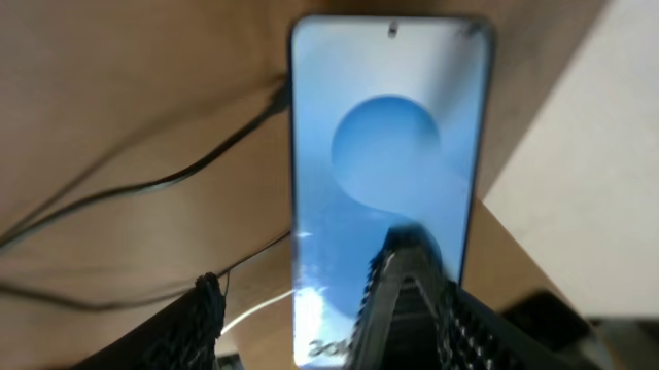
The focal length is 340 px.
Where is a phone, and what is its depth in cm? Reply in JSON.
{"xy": [389, 72], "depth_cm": 11.8}
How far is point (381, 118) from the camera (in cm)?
12.3
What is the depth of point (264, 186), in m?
0.287
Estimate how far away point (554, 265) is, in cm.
78.1
